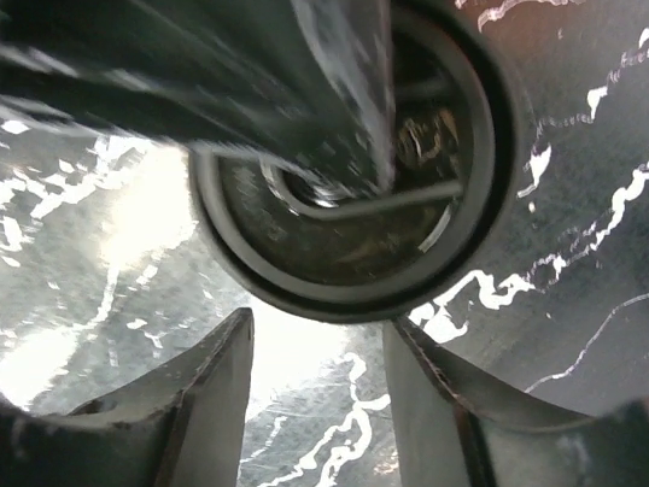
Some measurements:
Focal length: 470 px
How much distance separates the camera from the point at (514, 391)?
Somewhere near 8.4 centimetres.
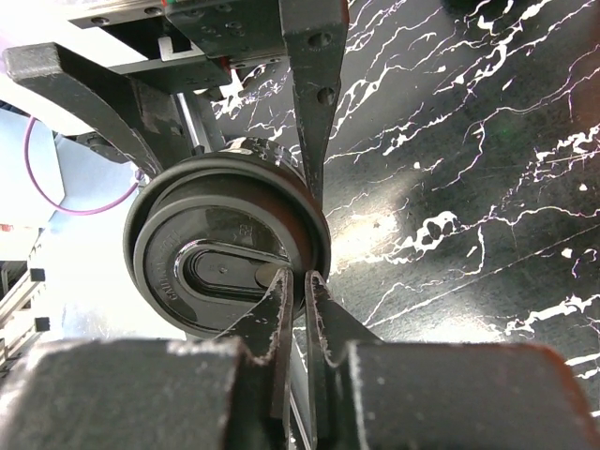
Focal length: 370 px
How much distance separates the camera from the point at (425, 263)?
Somewhere near 32.4 centimetres.
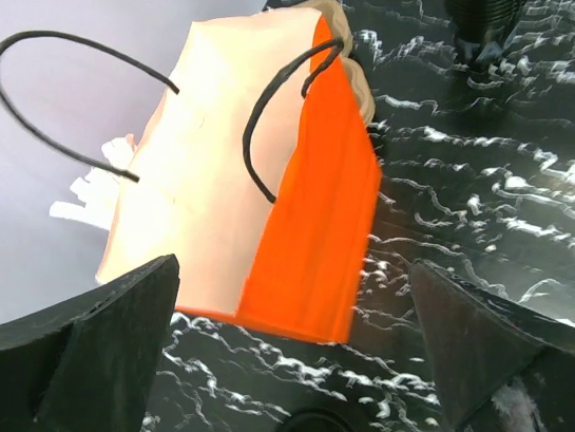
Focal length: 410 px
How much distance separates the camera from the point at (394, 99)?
Somewhere near 54.1 centimetres.
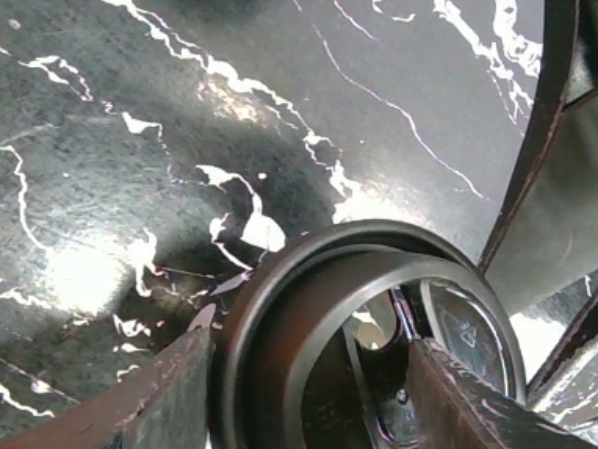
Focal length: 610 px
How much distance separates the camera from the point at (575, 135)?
Somewhere near 16.0 centimetres.
